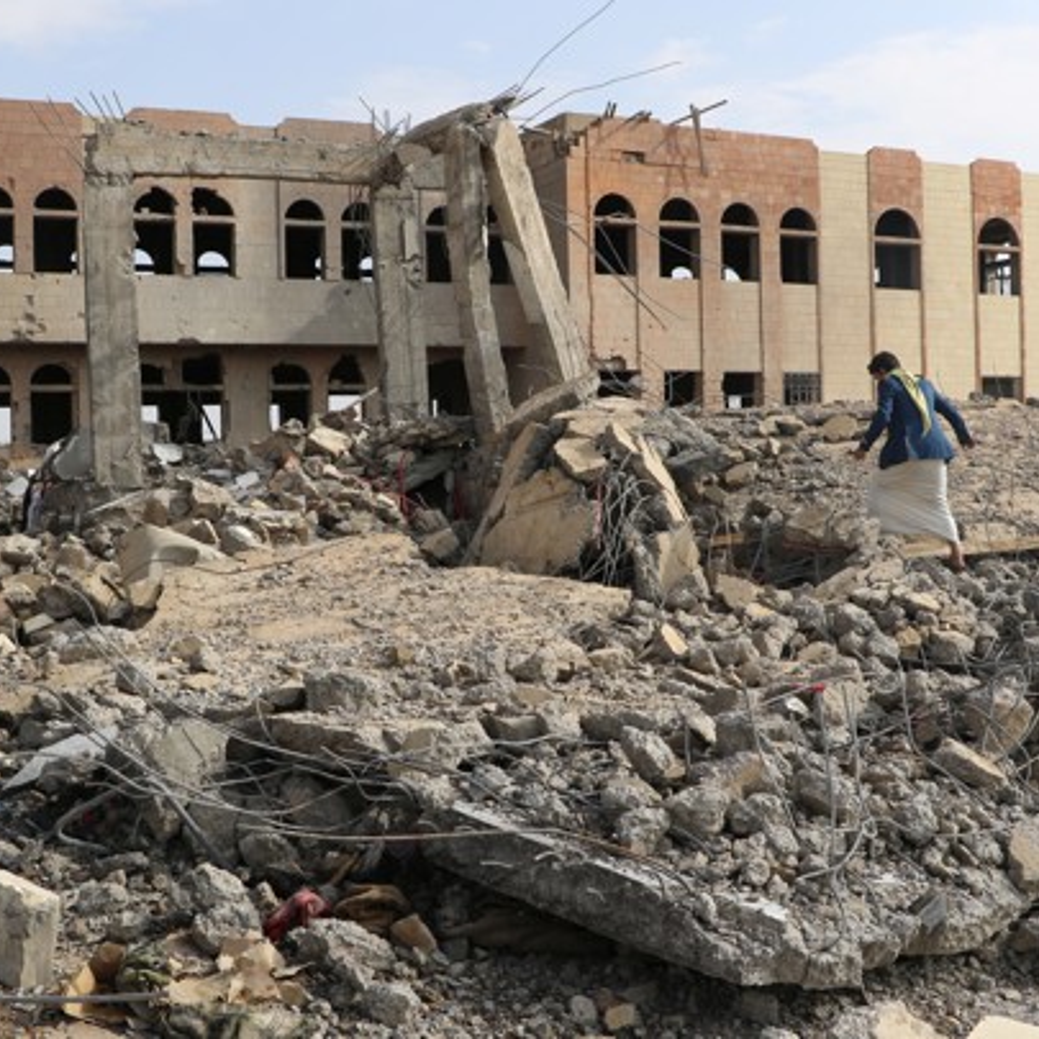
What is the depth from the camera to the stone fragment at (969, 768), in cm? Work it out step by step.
Opposite edges: (936, 747), (1004, 787)
Real span parallel to the image plane ≈ 28.3 cm
Span in the image = √((1004 − 936)² + (787 − 747)²) = 79 px
Focal length ≈ 1430 px
Distance = focal length × real span / span in the image = 1430 × 28.3 / 79 = 512.3 cm
